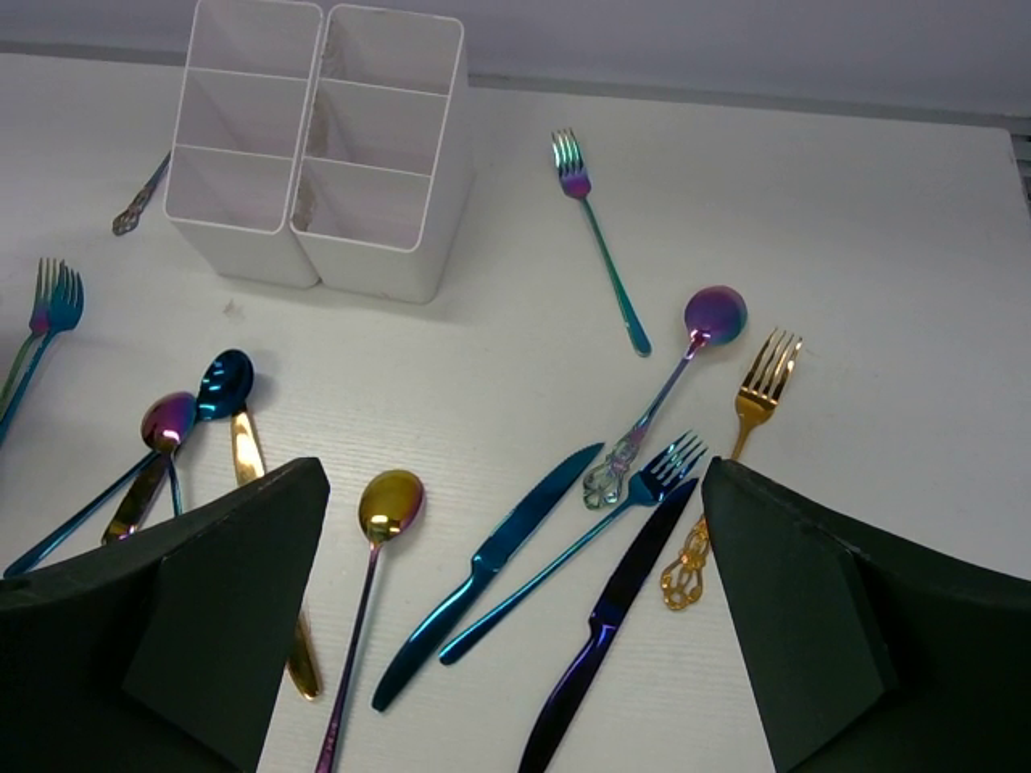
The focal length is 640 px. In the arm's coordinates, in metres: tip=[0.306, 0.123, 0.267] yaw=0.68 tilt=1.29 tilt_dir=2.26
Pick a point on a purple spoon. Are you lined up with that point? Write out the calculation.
Purple spoon: pixel (714, 313)
Spot straight below the gripper: (530, 601)
Gap right in the image ≈ 0.134 m
Gap up in the image ≈ 0.194 m
Image right, in the arm's axes = (cos(yaw), sin(yaw)) = (cos(0.68), sin(0.68)) = (0.778, 0.629)
Image up, in the arm's axes = (-sin(yaw), cos(yaw)) = (-0.629, 0.778)
Move = gap right * image right + gap up * image up = 0.134 * (0.778, 0.629) + 0.194 * (-0.629, 0.778) = (-0.018, 0.235) m
Goal = tip + move = (0.306, 0.123) + (-0.018, 0.235) = (0.288, 0.358) m
Length of the move = sqrt((-0.018)^2 + 0.235^2) = 0.236 m
Lined up (within 0.02 m)? 0.236 >= 0.02, so no
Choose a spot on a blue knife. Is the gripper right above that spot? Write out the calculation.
Blue knife: pixel (538, 503)
Spot straight below the gripper: (530, 601)
Gap right in the image ≈ 0.007 m
Gap up in the image ≈ 0.063 m
Image right, in the arm's axes = (cos(yaw), sin(yaw)) = (cos(0.68), sin(0.68)) = (0.778, 0.629)
Image up, in the arm's axes = (-sin(yaw), cos(yaw)) = (-0.629, 0.778)
Move = gap right * image right + gap up * image up = 0.007 * (0.778, 0.629) + 0.063 * (-0.629, 0.778) = (-0.034, 0.053) m
Goal = tip + move = (0.306, 0.123) + (-0.034, 0.053) = (0.272, 0.176) m
Length of the move = sqrt((-0.034)^2 + 0.053^2) = 0.063 m
Lined up (within 0.02 m)? 0.063 >= 0.02, so no
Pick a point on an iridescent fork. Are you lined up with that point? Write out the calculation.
Iridescent fork: pixel (571, 168)
Spot straight below the gripper: (530, 601)
Gap right in the image ≈ 0.038 m
Gap up in the image ≈ 0.342 m
Image right, in the arm's axes = (cos(yaw), sin(yaw)) = (cos(0.68), sin(0.68)) = (0.778, 0.629)
Image up, in the arm's axes = (-sin(yaw), cos(yaw)) = (-0.629, 0.778)
Move = gap right * image right + gap up * image up = 0.038 * (0.778, 0.629) + 0.342 * (-0.629, 0.778) = (-0.186, 0.290) m
Goal = tip + move = (0.306, 0.123) + (-0.186, 0.290) = (0.120, 0.413) m
Length of the move = sqrt((-0.186)^2 + 0.290^2) = 0.345 m
Lined up (within 0.02 m)? 0.345 >= 0.02, so no
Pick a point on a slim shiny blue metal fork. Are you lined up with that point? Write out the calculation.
Slim shiny blue metal fork: pixel (650, 487)
Spot straight below the gripper: (530, 601)
Gap right in the image ≈ 0.080 m
Gap up in the image ≈ 0.072 m
Image right, in the arm's axes = (cos(yaw), sin(yaw)) = (cos(0.68), sin(0.68)) = (0.778, 0.629)
Image up, in the arm's axes = (-sin(yaw), cos(yaw)) = (-0.629, 0.778)
Move = gap right * image right + gap up * image up = 0.080 * (0.778, 0.629) + 0.072 * (-0.629, 0.778) = (0.017, 0.106) m
Goal = tip + move = (0.306, 0.123) + (0.017, 0.106) = (0.323, 0.229) m
Length of the move = sqrt(0.017^2 + 0.106^2) = 0.107 m
Lined up (within 0.02 m)? 0.107 >= 0.02, so no
